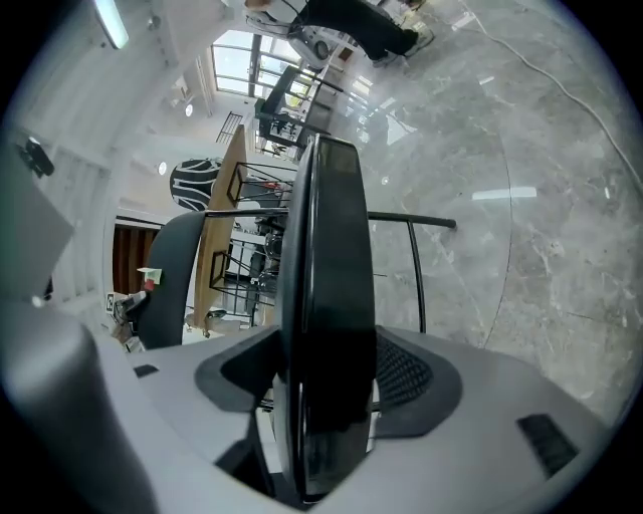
**Looking at this photo, would you say the surface at (366, 275) is nearer to the camera than the surface at (364, 120)? True or false?**
True.

**Estimate how far the surface at (191, 253) lies from the surface at (366, 275) in the physical scene. (in centimetres)**
45.2 centimetres.

**Estimate depth: the surface at (278, 123). (in centimetres)**
157.7 centimetres.

**Range to the surface at (187, 218) in centimetres?**
34.2 centimetres.

**Judge whether the surface at (191, 253) lies more than 19 centimetres away from the camera. True or false?**
True.

**whether the surface at (342, 271) is farther from the viewer than the surface at (275, 258)
True or false?**
False.

